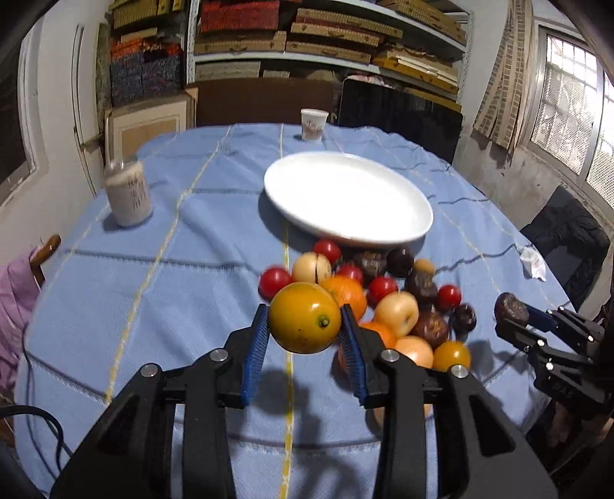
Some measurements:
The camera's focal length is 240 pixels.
So how far away from us is the point at 127,229 in this picture?
(1) 122 mm
(2) 265 mm
Answer: (2)
Tell me the distance from the viewpoint to the point at 304,55.
(1) 439 mm
(2) 286 mm
(3) 1034 mm
(4) 674 mm
Answer: (3)
Determine the distance from the point at 304,55 to the point at 406,374.
(1) 3184 mm
(2) 1553 mm
Answer: (2)
If you measured straight from the point at 194,226 to the point at 172,362 with a ruler, what would you get?
(1) 366 mm
(2) 85 mm
(3) 176 mm
Answer: (3)
How far is the point at 429,153 away from the point at 240,68?
(1) 3189 mm
(2) 1939 mm
(3) 1179 mm
(4) 716 mm
Answer: (3)
